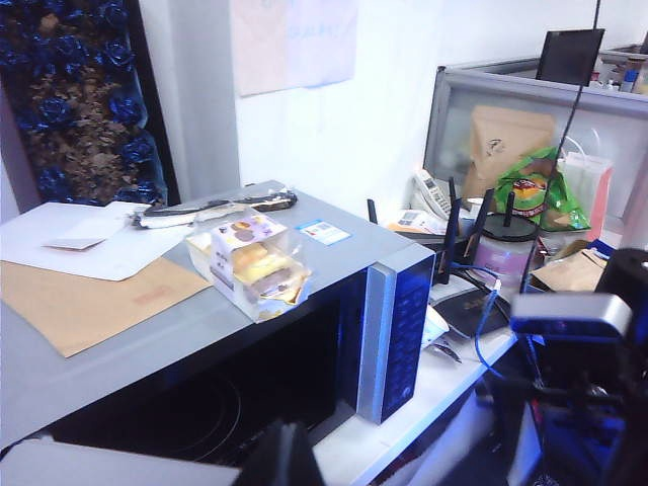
Compared with the jaws, is the envelope near (82, 294) on the left or the right?

left

How far is the envelope near (82, 294) beyond where the jaws currently end, along the gripper axis, in centimeters?

29.2 centimetres

